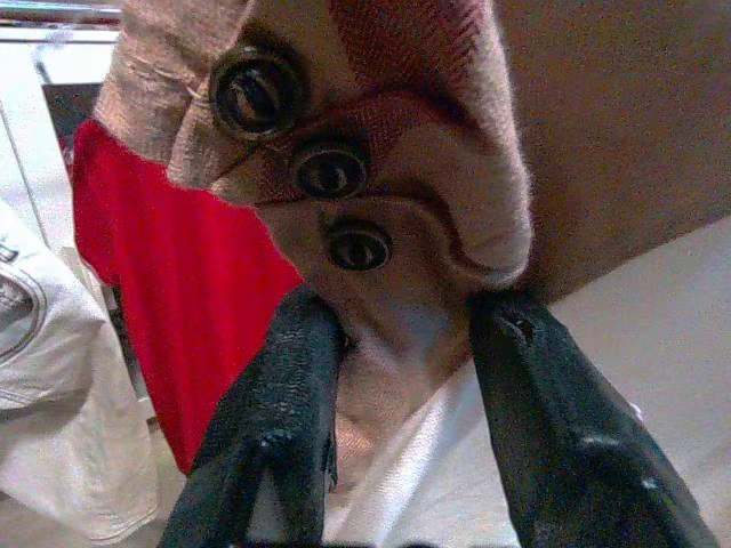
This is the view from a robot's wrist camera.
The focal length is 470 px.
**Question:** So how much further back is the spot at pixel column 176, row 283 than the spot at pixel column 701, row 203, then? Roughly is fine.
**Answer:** Approximately 52 cm.

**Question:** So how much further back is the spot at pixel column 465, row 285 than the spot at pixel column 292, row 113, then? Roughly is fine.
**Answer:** Approximately 2 cm.

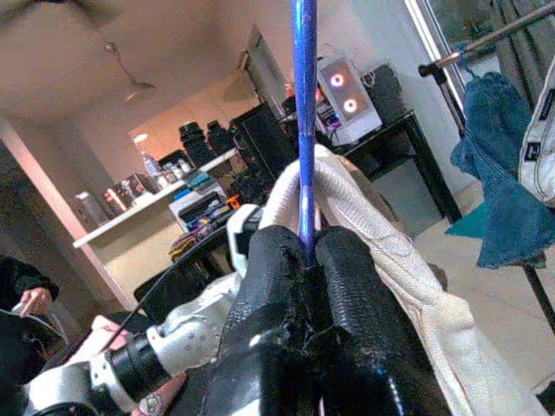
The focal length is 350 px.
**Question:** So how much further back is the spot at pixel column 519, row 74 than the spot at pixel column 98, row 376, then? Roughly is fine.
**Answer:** Approximately 81 cm.

